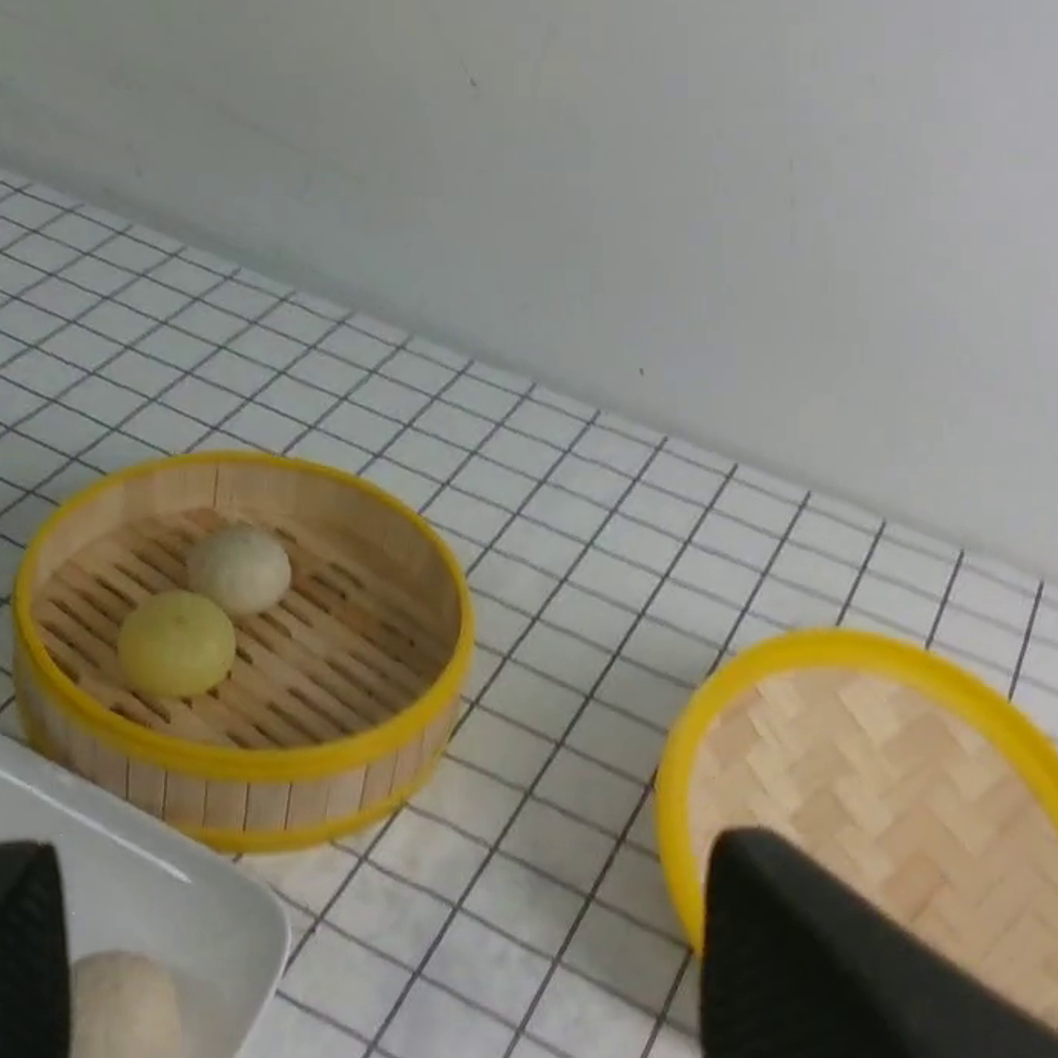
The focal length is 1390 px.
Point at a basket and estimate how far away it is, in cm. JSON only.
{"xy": [278, 761], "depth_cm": 59.6}
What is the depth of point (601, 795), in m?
0.684
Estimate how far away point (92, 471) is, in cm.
84.0
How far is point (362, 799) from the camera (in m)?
0.632
